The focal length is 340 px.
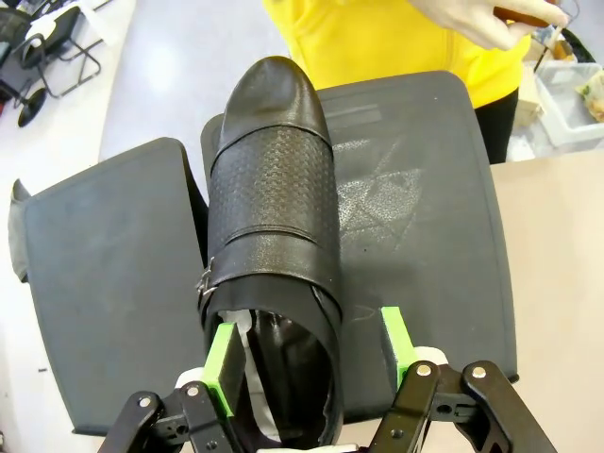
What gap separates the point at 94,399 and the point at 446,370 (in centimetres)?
32.5

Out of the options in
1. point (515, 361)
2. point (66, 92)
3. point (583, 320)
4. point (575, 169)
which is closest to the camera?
point (515, 361)

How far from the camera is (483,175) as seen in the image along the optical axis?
22.8cm

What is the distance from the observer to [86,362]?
0.866 ft

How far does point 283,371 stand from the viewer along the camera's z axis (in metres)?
0.159

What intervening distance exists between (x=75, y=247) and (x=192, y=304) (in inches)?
5.22

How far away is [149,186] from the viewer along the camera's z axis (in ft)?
0.842

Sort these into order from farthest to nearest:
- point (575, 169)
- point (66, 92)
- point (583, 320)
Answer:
point (66, 92) → point (575, 169) → point (583, 320)

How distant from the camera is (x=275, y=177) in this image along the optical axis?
181 millimetres

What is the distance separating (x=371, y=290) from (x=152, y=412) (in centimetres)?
17.8

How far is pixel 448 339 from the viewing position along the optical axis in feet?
0.749

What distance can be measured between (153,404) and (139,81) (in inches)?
84.53

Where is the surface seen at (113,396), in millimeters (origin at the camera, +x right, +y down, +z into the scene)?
(-179, 154, 260)

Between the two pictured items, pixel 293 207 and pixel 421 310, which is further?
pixel 421 310

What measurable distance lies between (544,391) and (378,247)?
24.0 cm

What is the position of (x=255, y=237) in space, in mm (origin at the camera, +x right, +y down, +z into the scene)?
(-24, 3, 164)

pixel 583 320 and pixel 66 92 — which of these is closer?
pixel 583 320

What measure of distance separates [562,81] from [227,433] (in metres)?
1.882

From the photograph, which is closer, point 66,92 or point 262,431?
point 262,431

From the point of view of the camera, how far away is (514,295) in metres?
0.290

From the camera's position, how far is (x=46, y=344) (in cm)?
27.1

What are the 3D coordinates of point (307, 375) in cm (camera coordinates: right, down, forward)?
(0.1, 6.9, 15.6)

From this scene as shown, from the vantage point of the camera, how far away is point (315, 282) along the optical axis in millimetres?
155
